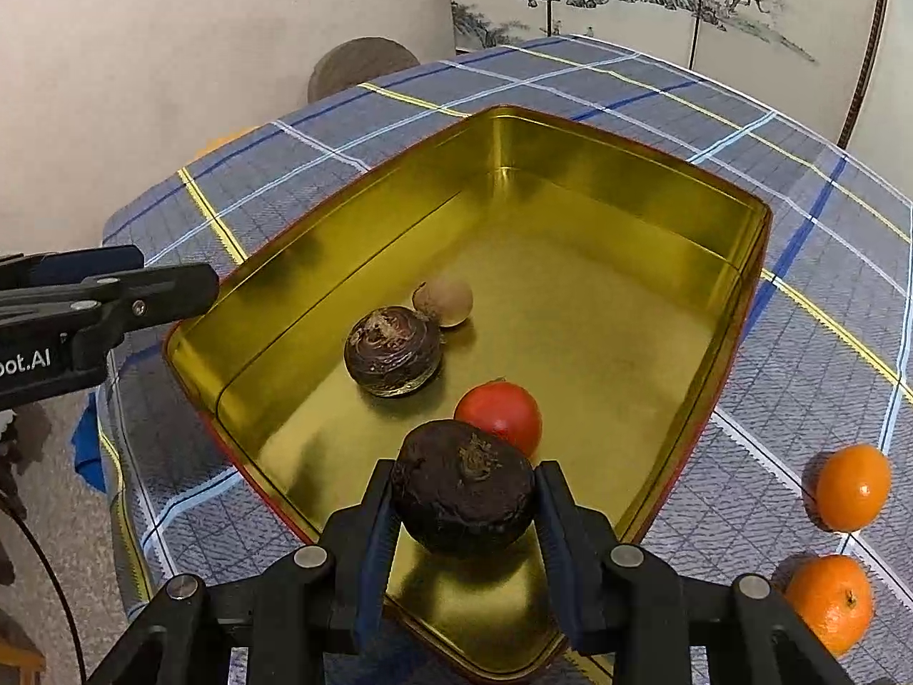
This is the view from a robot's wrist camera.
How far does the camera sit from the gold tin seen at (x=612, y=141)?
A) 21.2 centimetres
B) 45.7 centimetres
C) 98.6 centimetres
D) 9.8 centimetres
A)
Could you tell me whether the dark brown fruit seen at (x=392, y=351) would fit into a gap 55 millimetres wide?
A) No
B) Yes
B)
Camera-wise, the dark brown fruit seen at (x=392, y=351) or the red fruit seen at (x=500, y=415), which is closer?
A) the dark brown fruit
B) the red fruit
B)
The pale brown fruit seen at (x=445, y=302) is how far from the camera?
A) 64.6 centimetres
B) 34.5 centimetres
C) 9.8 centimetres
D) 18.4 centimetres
D)
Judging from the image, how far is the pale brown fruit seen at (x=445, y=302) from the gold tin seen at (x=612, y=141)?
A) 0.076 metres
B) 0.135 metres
B)
